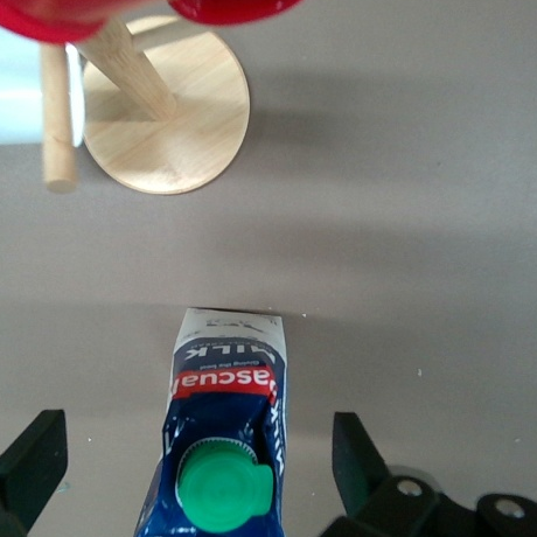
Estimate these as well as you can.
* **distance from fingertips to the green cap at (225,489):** 2 cm
